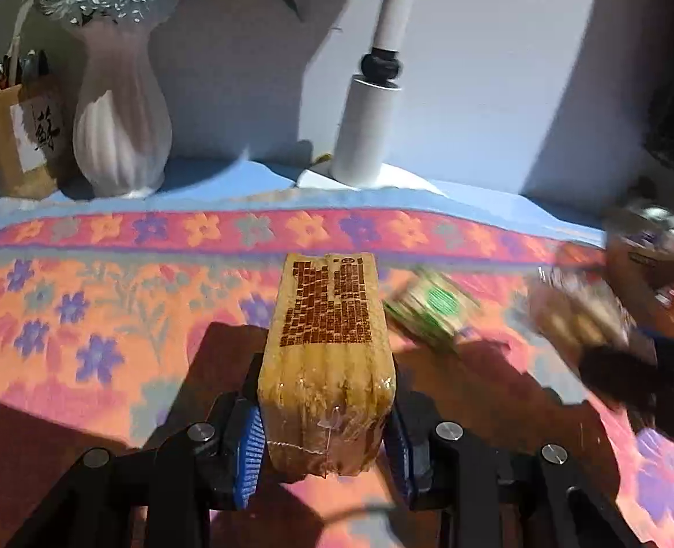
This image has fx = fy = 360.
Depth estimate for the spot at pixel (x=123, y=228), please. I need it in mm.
224 mm
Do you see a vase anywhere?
Yes
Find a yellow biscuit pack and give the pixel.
(x=327, y=356)
